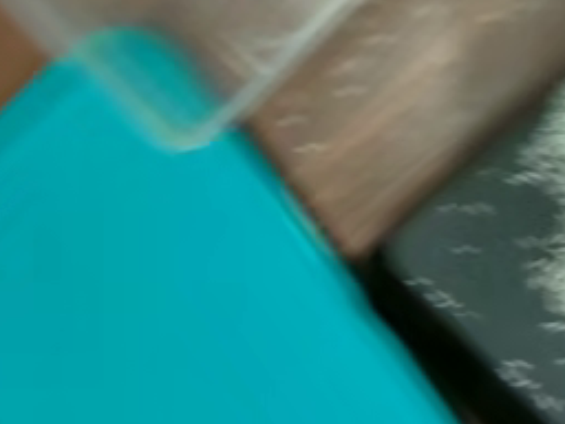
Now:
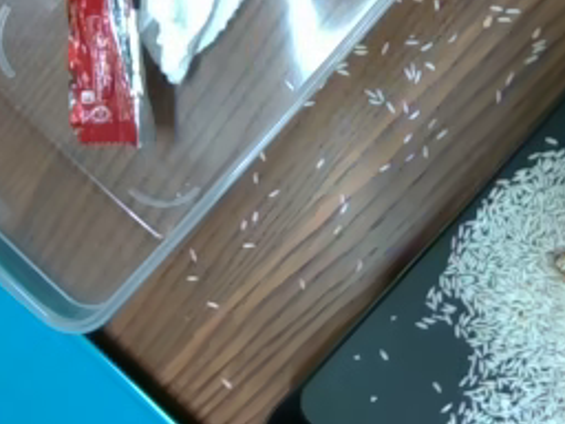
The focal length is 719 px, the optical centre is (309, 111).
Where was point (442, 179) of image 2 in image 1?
[552, 32]
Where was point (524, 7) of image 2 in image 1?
out of view
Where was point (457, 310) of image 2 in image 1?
[553, 168]
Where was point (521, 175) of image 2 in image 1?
out of view
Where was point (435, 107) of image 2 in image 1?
out of view
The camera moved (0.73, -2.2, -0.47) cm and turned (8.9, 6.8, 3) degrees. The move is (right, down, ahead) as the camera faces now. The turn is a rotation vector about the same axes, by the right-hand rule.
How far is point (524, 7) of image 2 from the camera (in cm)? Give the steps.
In image 1: out of view, so can't triangulate
Estimated depth: about 33.4 cm
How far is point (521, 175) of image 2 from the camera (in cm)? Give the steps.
In image 1: out of view, so can't triangulate
Estimated depth: about 33.6 cm
